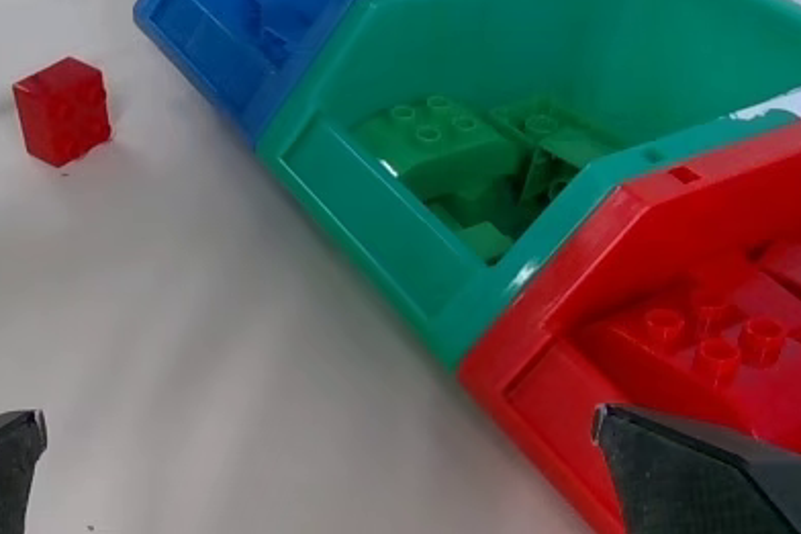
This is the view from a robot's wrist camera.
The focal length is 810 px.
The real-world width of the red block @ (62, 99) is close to 3 centimetres.
